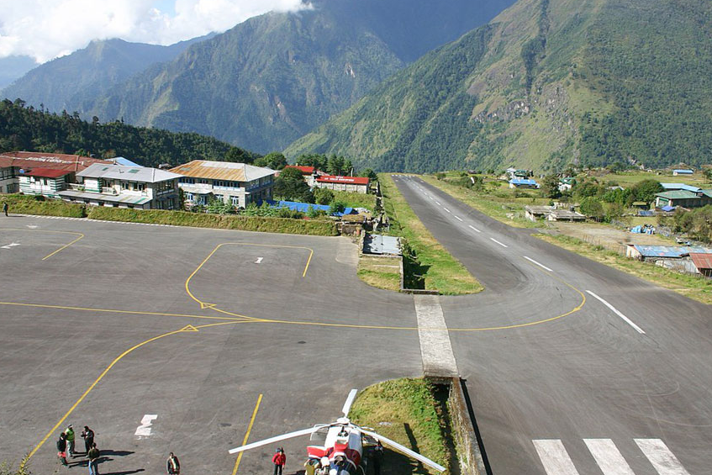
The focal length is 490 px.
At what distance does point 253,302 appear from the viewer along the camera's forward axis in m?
35.4

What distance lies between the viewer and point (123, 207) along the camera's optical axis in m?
64.2

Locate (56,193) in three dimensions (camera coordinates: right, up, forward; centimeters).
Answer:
(-3928, 569, 6749)

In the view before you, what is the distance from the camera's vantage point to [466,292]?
40092 millimetres

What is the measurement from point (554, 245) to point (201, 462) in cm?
5487

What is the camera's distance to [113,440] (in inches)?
816

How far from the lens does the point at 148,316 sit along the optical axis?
106 ft

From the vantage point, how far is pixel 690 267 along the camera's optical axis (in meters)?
50.9

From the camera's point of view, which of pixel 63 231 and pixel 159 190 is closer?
pixel 63 231

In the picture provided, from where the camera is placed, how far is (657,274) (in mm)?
47362

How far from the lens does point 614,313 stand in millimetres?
36330

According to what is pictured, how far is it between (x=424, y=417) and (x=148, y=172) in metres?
59.5

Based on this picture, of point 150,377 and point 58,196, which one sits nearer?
point 150,377

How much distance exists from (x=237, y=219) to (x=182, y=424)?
34.0m

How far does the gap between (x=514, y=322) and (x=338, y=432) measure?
1951cm

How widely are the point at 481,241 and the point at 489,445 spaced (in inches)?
1869

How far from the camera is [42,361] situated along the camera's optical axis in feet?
87.5

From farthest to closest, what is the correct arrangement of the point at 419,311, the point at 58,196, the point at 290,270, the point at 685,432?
the point at 58,196
the point at 290,270
the point at 419,311
the point at 685,432

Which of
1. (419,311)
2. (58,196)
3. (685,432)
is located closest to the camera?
(685,432)

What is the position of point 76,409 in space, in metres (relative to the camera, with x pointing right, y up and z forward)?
(-12.53, -7.76, 22.75)

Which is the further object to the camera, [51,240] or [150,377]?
[51,240]

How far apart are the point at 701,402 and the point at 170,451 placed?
1017 inches

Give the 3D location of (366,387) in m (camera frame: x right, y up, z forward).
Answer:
(0.55, -7.69, 25.12)
